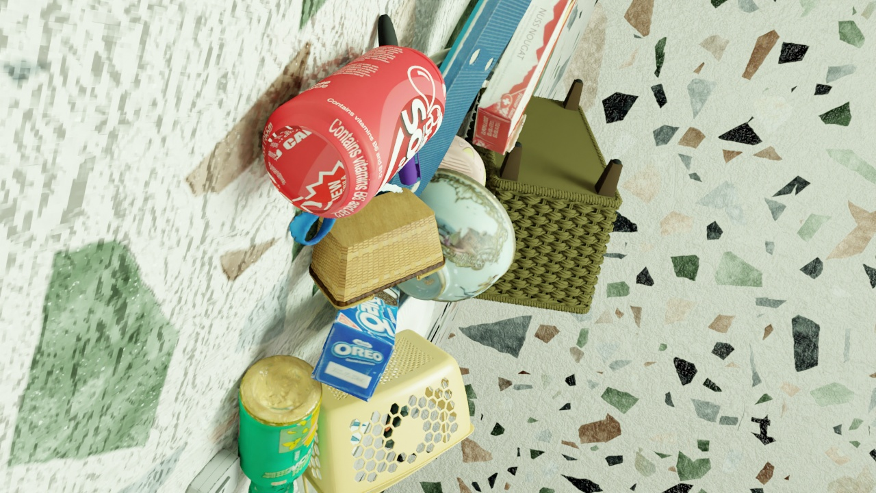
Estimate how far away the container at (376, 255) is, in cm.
54.5
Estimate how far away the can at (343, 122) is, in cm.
40.9
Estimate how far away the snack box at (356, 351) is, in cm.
61.6
